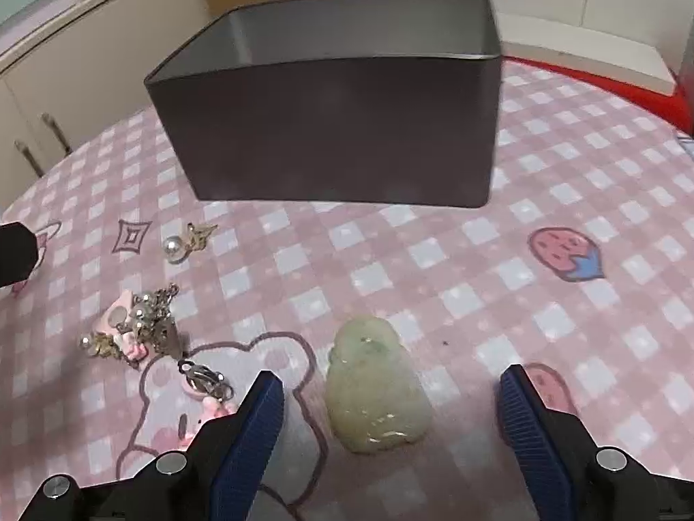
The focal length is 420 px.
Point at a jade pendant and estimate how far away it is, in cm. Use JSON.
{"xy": [373, 393], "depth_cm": 12.4}
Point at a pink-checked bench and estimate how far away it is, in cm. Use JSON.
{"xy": [600, 246], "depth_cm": 15.8}
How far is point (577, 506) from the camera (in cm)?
6.5
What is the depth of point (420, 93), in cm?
13.6
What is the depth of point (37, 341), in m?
0.149
